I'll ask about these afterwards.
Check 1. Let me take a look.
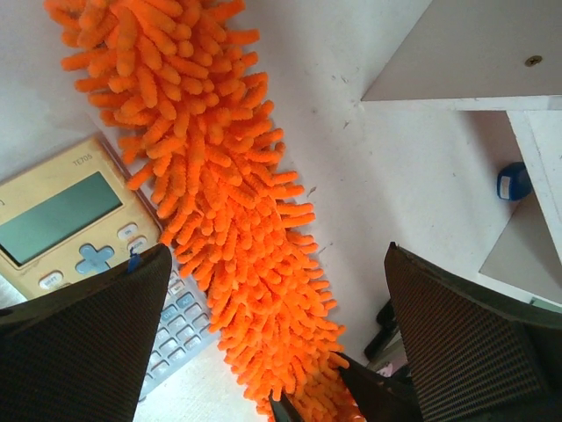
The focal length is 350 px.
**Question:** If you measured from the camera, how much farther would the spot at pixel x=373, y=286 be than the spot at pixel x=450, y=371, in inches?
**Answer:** Close to 10.4 in.

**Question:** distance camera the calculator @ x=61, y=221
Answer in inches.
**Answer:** The calculator @ x=61, y=221 sits about 7.2 in away.

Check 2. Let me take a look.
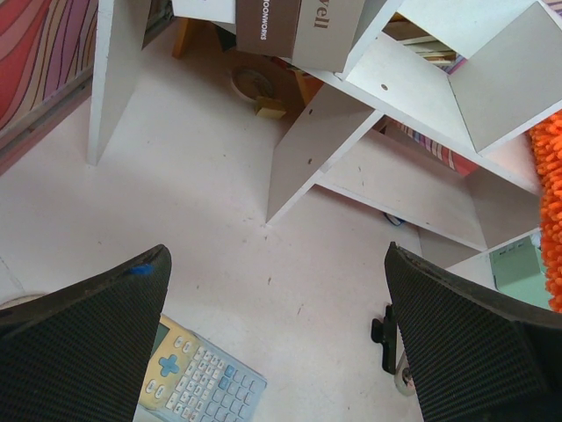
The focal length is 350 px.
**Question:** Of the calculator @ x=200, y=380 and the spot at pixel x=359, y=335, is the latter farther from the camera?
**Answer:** yes

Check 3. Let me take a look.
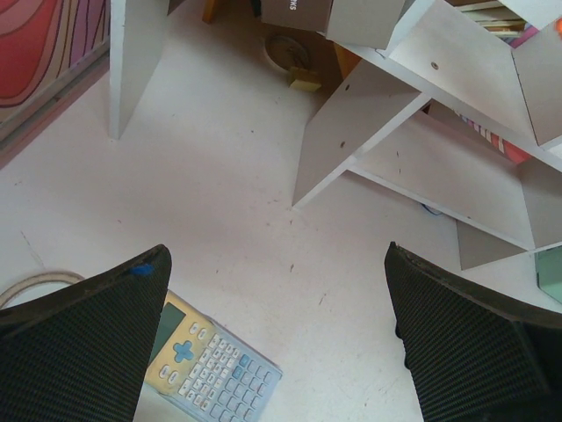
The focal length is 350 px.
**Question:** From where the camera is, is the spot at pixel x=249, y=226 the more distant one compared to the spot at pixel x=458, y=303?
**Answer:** yes

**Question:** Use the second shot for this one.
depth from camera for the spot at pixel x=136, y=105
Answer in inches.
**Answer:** 19.6 in.

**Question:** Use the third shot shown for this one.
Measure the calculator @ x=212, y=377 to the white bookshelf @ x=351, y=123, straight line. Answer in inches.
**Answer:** Somewhere around 12.0 in.

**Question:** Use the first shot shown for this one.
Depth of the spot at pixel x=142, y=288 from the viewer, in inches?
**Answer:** I'd estimate 4.7 in.

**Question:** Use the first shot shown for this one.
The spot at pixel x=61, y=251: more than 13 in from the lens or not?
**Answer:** no

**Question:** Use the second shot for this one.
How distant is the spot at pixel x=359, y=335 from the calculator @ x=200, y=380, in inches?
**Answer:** 9.3 in

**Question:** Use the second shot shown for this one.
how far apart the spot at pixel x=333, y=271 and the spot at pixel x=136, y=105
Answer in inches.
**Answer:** Just about 14.9 in.

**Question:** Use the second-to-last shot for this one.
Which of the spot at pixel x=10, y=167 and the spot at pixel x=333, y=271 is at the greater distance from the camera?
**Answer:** I think the spot at pixel x=333, y=271.

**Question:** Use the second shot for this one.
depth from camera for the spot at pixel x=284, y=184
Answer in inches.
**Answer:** Close to 19.2 in.

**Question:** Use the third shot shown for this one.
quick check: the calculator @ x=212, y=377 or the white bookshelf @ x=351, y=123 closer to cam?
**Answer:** That would be the calculator.

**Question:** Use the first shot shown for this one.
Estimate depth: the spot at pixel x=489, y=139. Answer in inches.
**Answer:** Around 15.9 in.

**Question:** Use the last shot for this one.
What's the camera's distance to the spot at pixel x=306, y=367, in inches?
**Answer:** Roughly 15.6 in.

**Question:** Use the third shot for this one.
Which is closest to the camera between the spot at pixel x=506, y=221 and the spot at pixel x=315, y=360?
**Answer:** The spot at pixel x=315, y=360 sits closer.

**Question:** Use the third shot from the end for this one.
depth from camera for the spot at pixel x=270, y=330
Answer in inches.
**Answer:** The depth is 9.6 in.

